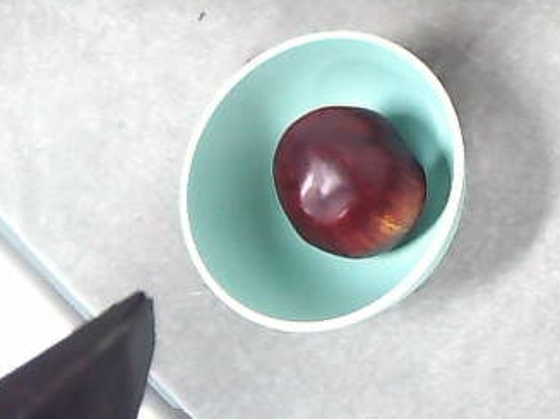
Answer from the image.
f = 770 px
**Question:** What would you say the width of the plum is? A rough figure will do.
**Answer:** Around 2 in, I'd say.

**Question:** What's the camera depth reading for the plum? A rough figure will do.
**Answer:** 11 in.

